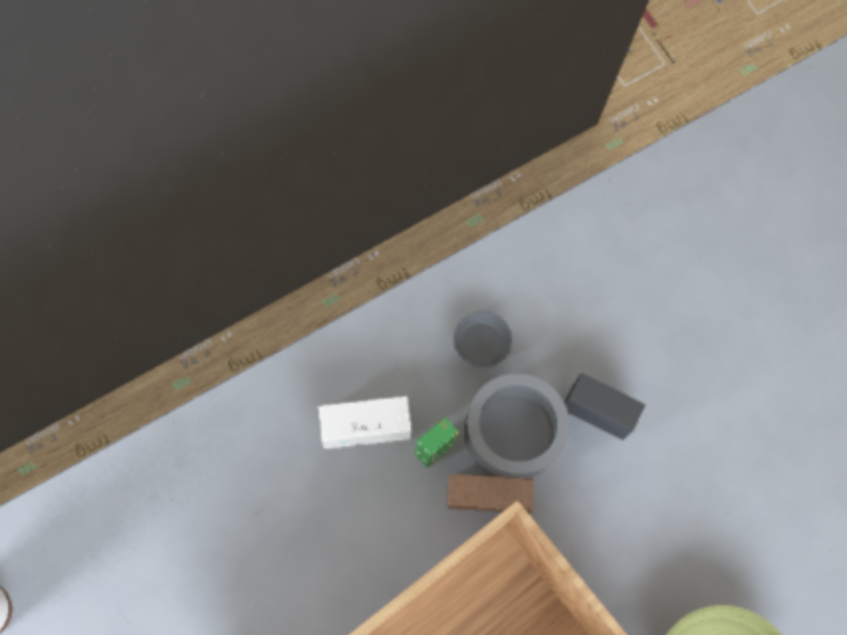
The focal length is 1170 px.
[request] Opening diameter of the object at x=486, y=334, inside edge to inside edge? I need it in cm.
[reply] 5.8
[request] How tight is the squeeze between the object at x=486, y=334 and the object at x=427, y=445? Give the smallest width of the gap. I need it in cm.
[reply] 7.0
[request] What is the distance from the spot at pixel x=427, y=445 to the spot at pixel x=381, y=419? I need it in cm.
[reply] 6.0
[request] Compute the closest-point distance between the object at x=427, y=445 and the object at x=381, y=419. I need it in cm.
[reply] 1.4
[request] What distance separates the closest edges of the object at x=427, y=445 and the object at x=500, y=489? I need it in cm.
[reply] 2.1
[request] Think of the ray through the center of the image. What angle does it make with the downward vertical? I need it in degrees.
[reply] 17
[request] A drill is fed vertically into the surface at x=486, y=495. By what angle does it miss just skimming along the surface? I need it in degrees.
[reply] 90
